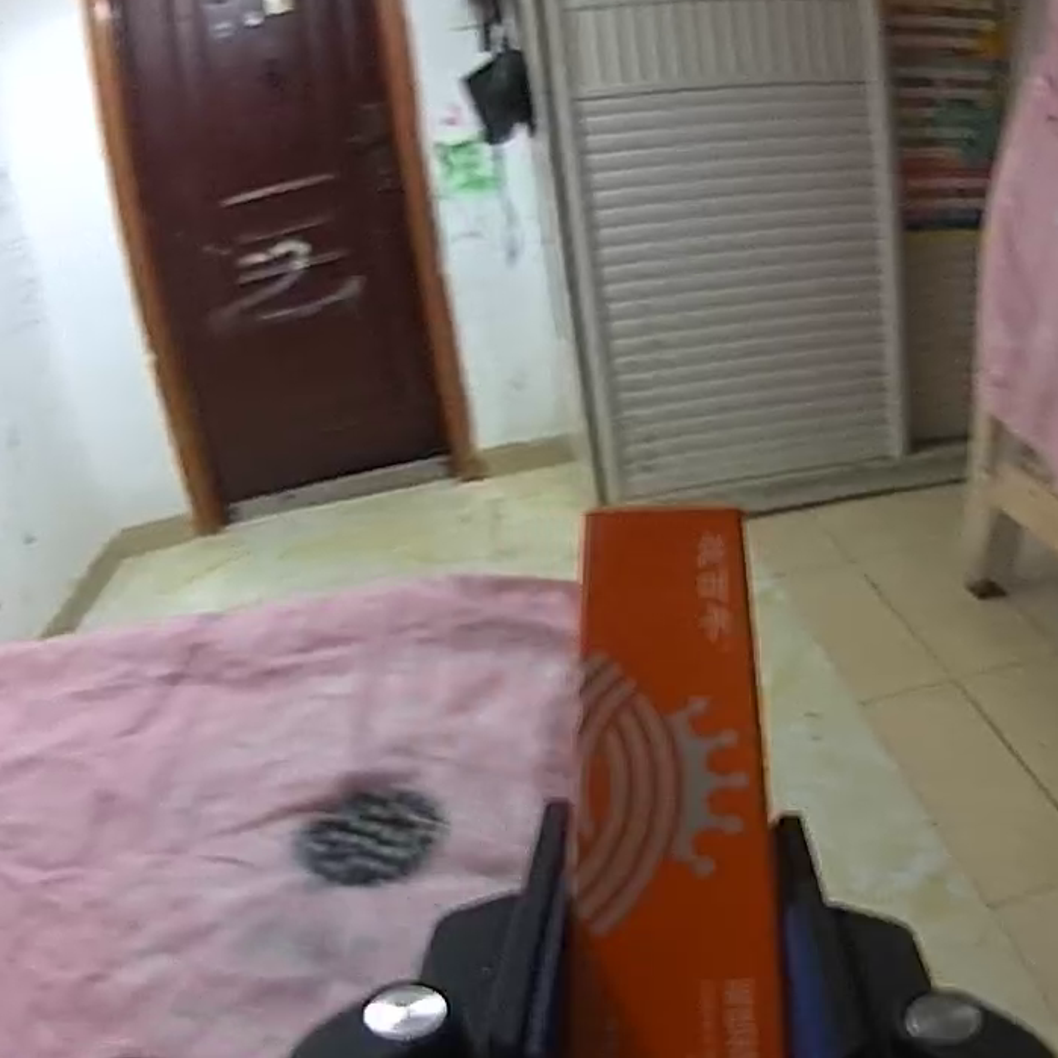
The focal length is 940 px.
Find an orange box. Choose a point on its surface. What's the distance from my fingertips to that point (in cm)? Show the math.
Where the fingertips would meet: pixel (676, 880), depth ≈ 12.9 cm
Orange box: pixel (672, 881), depth ≈ 10.2 cm
Ahead = object depth − fingertip depth = 10.2 − 12.9 = -2.7 cm
Right of the fingertips ≈ -0.1 cm
Down from the fingertips ≈ -0.8 cm
Straight-line distance = √(ahead² + right² + down²) = √((-2.7)² + (-0.1)² + (-0.8)²) = 2.8 cm
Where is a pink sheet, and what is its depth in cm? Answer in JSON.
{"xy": [126, 901], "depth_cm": 26.2}
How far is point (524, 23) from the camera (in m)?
1.65
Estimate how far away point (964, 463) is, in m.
2.33
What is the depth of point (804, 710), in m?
1.58
